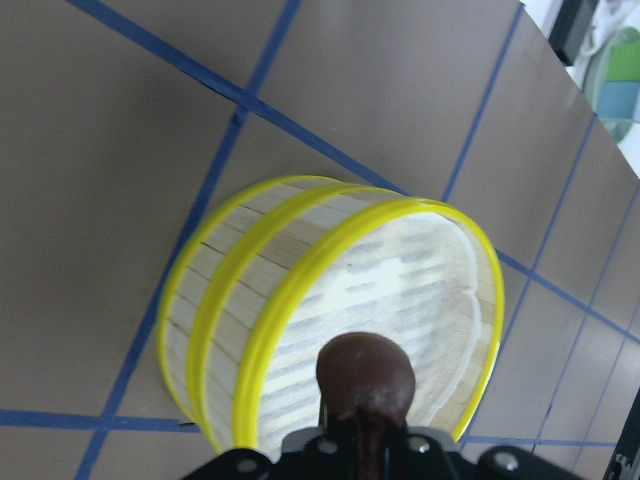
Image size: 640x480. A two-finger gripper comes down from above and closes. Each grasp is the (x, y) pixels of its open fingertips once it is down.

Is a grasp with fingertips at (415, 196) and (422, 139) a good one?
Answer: No

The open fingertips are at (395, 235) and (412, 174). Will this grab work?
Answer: Yes

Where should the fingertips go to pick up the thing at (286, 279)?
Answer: [[405, 238], [422, 181]]

